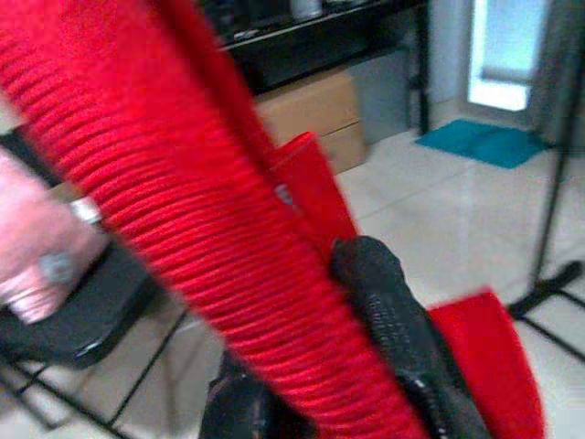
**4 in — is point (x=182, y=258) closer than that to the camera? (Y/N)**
Y

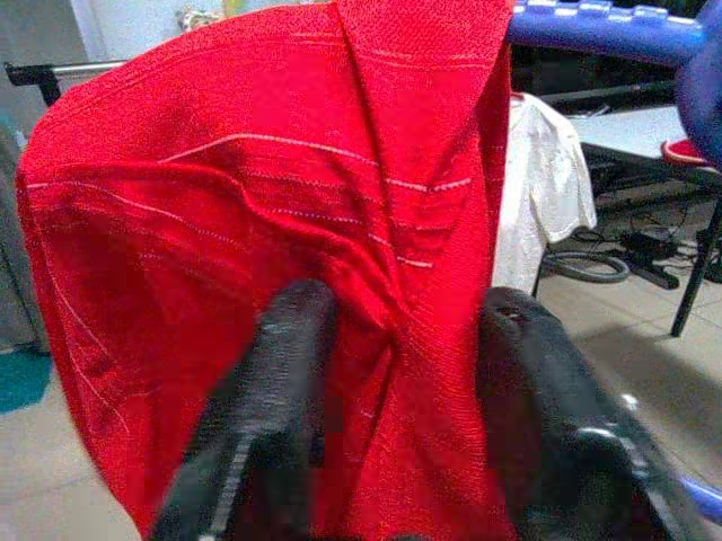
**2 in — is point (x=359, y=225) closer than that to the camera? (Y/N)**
N

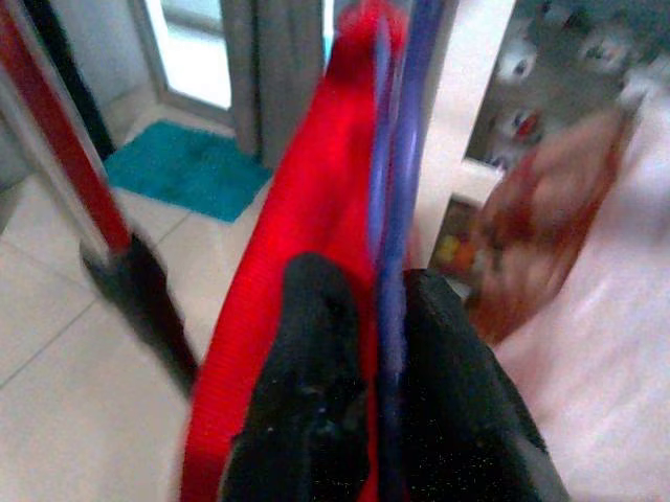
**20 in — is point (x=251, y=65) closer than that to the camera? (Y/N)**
N

